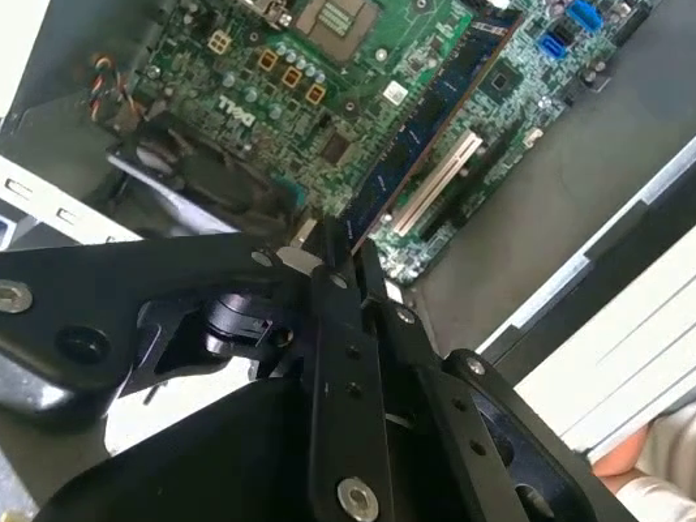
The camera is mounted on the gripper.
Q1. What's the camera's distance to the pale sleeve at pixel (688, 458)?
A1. 74.9 cm

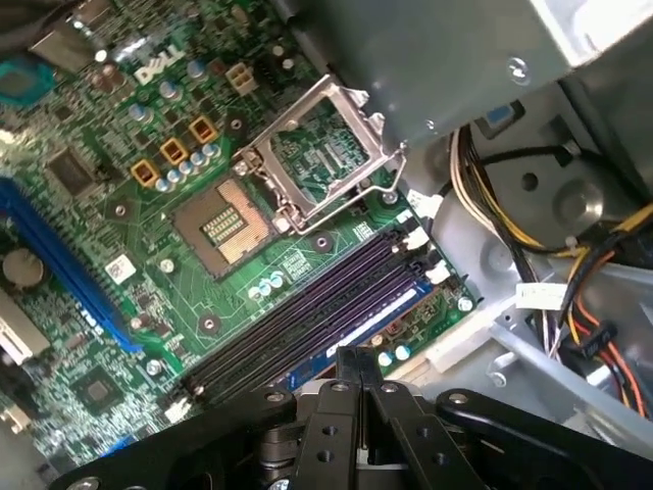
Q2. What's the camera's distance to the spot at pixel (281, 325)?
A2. 21.2 cm

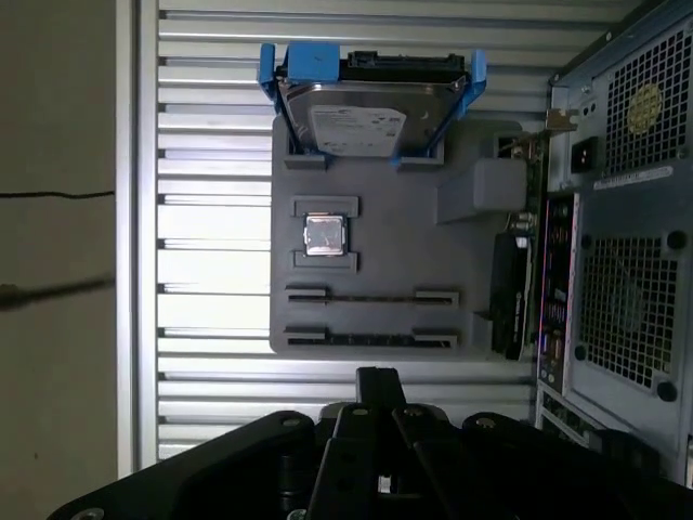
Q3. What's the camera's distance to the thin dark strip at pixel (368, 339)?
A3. 37.1 cm

